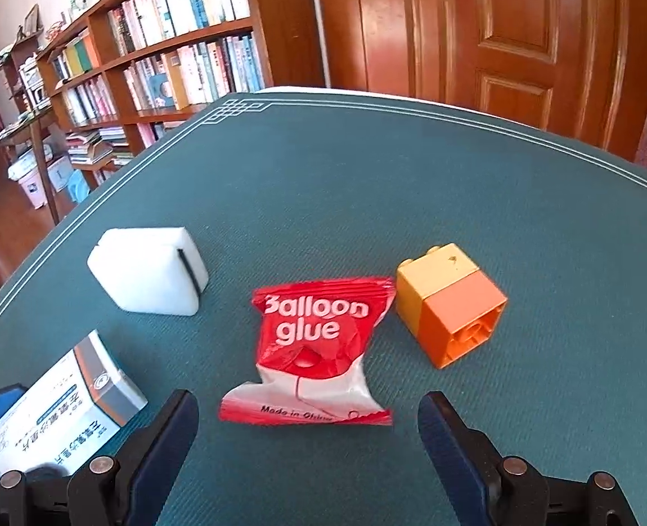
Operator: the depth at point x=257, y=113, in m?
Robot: 0.378 m
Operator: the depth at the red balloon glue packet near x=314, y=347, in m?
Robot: 0.129 m
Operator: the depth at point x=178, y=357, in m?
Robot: 0.163 m
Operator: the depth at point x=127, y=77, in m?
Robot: 1.060 m
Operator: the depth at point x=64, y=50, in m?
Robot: 1.139 m
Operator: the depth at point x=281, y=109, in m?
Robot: 0.372 m
